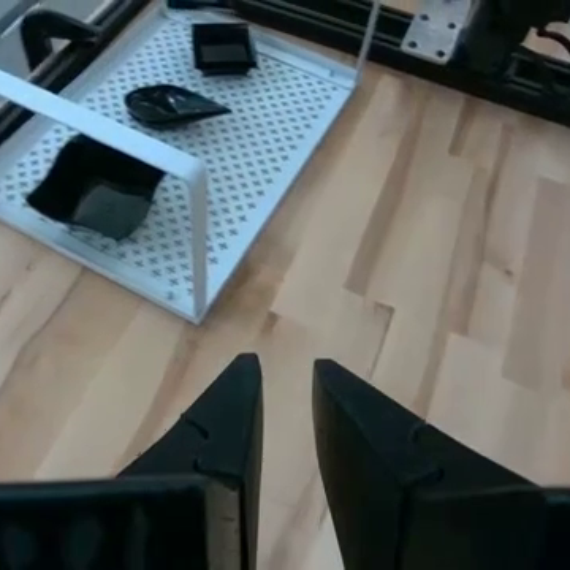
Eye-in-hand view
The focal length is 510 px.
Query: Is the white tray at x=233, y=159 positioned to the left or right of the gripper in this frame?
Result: Going by the photo, left.
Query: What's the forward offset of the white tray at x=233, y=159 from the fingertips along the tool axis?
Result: Still 0.371 m.
